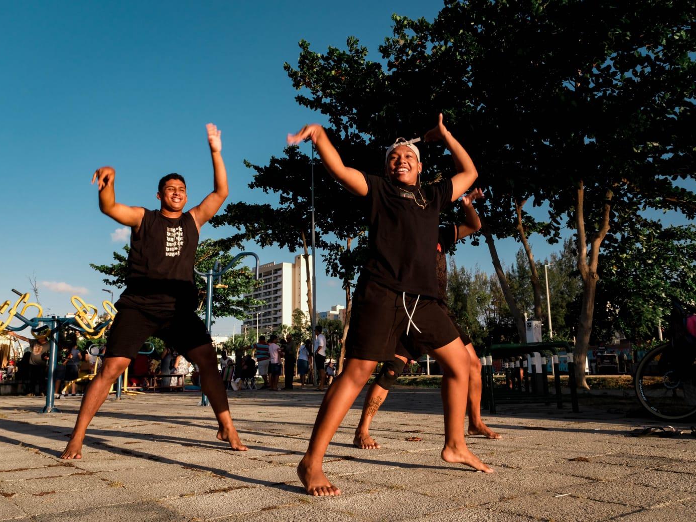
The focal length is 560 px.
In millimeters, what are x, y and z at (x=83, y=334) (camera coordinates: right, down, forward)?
(-4917, 1365, 10467)

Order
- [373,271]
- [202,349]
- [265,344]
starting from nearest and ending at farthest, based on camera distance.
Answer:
[373,271]
[202,349]
[265,344]

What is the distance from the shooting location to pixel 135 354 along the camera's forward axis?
406 cm

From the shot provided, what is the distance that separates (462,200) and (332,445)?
206cm

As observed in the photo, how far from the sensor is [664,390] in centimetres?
589

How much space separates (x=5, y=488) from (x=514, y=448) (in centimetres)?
307

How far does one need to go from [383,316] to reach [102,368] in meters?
2.30

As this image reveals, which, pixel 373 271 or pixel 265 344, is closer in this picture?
pixel 373 271

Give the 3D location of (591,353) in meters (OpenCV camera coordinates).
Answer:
(17.22, 6.51, 39.11)

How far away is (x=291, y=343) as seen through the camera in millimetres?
20455

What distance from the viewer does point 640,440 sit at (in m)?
4.17

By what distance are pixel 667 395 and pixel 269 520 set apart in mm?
5827

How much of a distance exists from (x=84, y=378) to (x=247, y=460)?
10.9 meters

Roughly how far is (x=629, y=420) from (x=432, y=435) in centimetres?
240

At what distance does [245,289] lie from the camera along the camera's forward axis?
37687 mm

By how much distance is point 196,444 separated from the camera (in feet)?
14.4

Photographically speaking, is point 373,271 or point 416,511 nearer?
point 416,511

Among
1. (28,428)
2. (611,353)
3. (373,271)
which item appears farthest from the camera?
(611,353)

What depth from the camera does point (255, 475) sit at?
3.06m

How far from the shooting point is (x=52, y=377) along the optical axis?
8448 mm

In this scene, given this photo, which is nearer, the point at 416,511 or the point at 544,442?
the point at 416,511

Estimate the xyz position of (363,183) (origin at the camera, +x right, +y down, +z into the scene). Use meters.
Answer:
(0.08, -0.41, 2.94)

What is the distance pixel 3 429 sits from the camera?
5985mm
